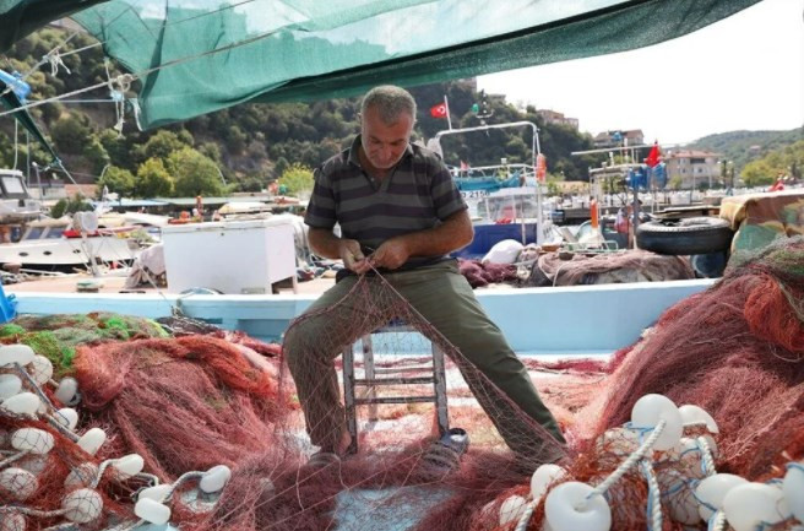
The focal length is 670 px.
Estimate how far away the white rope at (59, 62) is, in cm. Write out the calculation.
Edges: (51, 51), (56, 75)
Real size ~ 14.6 cm
Size in pixels = sqrt((56 - 51)**2 + (75 - 51)**2) = 25 px
Distance = focal length * real size / size in pixels = 670 * 14.6 / 25 = 391.3 cm
